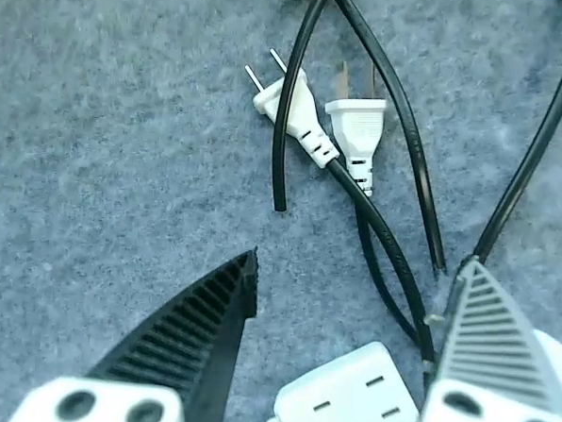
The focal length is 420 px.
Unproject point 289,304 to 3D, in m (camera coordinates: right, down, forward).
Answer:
(0.003, 0.039, 0.178)

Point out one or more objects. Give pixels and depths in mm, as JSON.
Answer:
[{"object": "white outlet block", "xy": [346, 398], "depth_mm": 158}]

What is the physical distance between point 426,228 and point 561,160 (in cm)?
5.7

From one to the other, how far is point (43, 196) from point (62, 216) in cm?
1.3

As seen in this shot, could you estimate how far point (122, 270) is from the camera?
0.618ft

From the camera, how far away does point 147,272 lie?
0.19 m

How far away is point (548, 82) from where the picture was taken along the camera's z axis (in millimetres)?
161

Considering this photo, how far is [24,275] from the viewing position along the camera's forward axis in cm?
19.6

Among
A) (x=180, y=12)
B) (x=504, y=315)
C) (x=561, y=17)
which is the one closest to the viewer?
(x=504, y=315)

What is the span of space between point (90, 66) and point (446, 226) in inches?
6.56

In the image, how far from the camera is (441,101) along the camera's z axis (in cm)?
16.6

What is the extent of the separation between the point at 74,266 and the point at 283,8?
0.474 ft

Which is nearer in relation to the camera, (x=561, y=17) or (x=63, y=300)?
(x=561, y=17)

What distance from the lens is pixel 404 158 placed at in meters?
0.17

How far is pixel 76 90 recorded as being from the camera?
0.19 meters

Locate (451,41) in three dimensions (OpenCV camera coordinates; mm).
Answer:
(66, -66, 165)

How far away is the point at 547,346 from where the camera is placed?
89 millimetres

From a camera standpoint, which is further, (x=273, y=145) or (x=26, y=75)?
(x=26, y=75)
